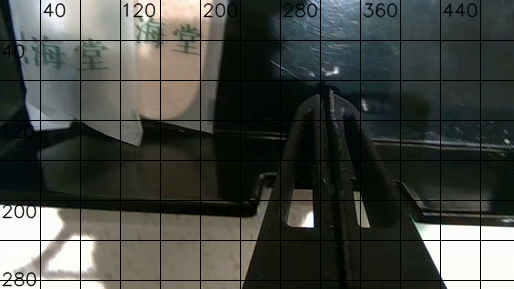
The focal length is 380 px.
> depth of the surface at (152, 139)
It's 0.138 metres away.
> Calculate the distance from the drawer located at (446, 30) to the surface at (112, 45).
Estimated: 0.110 metres.
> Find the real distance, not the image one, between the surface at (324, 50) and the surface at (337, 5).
About 0.016 metres apart.
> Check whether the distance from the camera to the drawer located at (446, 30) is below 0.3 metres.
Yep
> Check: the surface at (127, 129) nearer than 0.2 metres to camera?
Yep
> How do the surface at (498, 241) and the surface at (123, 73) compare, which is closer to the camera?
The surface at (123, 73) is nearer the lens.
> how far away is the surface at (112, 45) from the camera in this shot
Roughly 0.121 metres from the viewpoint.
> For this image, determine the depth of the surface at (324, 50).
Approximately 0.130 metres.
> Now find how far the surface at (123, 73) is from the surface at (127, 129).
About 0.019 metres.
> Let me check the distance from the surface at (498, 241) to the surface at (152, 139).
Best guess: 0.153 metres.
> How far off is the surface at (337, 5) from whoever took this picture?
The depth is 0.123 metres.
